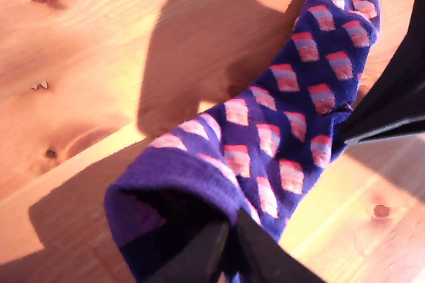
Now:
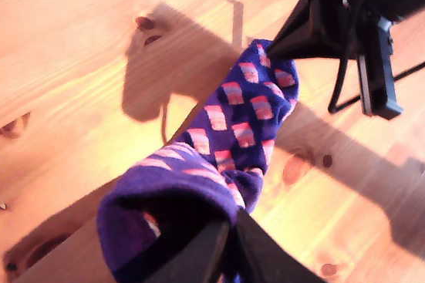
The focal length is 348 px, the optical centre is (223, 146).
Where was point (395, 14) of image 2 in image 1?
moved
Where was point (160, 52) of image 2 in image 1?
out of view
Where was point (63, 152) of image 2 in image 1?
[114, 36]
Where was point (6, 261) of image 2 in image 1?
[45, 146]
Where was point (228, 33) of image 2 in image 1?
out of view
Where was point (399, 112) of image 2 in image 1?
out of view
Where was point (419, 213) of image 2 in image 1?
out of view
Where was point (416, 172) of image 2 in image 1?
out of view
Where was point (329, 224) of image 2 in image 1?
[387, 164]
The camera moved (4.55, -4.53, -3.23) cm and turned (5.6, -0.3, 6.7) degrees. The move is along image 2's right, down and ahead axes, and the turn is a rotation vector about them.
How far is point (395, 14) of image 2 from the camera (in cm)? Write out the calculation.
Match in image 1: it moved, so can't triangulate
Depth ≈ 19.9 cm
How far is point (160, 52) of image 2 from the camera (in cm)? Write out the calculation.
Match in image 1: out of view, so can't triangulate
Depth ≈ 31.9 cm
